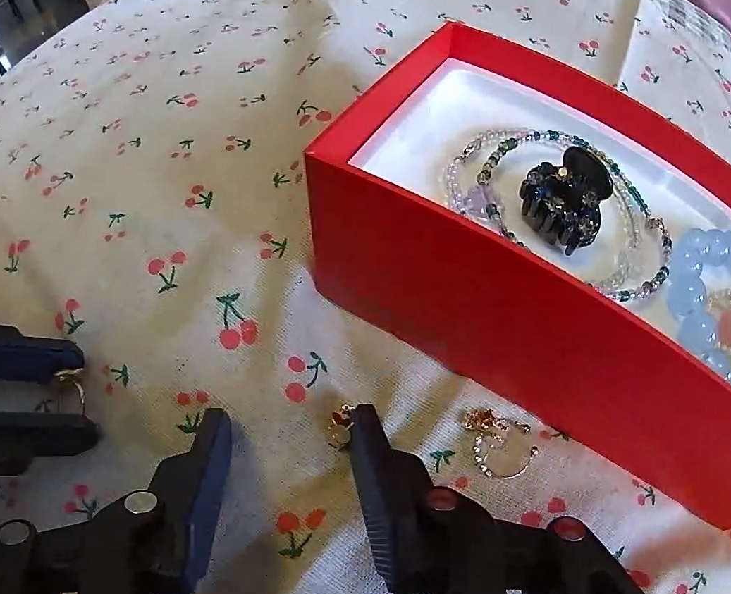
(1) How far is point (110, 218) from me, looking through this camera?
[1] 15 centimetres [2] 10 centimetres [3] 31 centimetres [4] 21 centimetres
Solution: 1
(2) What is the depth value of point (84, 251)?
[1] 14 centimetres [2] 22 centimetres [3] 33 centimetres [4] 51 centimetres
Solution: 1
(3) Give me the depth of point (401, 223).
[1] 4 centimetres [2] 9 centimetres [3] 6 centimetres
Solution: 2
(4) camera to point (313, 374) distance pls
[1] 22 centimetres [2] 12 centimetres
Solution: 2
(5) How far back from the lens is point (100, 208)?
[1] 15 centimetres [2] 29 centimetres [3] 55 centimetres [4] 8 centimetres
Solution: 1
